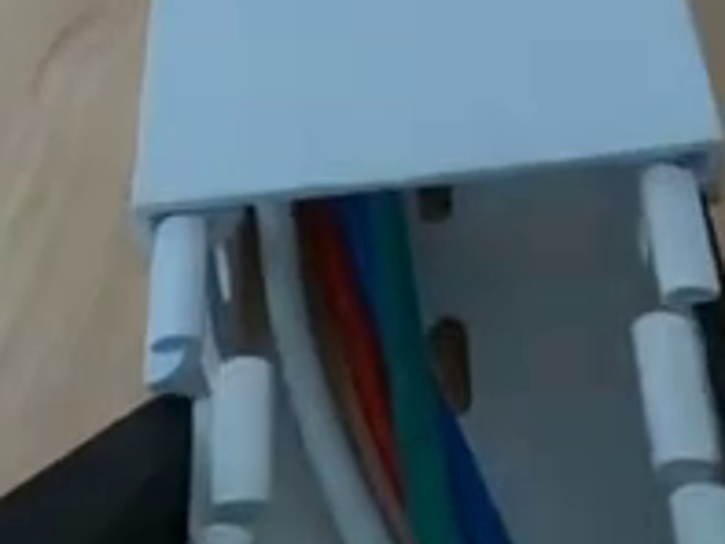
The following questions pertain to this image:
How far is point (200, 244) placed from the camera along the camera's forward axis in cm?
10.8

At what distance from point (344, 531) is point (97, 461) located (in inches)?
1.81

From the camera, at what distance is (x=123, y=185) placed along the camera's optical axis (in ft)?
0.580

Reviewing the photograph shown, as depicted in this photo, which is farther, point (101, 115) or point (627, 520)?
point (101, 115)

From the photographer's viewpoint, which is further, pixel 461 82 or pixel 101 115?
pixel 101 115

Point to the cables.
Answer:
(377, 398)

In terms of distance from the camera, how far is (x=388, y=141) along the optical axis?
109 millimetres

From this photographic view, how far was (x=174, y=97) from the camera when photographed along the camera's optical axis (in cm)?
11.4

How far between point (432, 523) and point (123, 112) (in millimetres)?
89

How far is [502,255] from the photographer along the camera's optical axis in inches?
5.91

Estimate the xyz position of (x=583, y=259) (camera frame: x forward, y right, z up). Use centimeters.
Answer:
(14.7, 2.7, 0.2)

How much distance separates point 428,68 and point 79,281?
0.075 meters

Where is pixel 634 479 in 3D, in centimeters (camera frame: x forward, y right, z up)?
(13.1, 3.0, -2.3)

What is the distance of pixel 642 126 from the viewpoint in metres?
0.107

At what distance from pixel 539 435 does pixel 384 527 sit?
21mm

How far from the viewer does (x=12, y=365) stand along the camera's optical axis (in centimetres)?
16.2

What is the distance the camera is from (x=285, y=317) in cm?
12.9
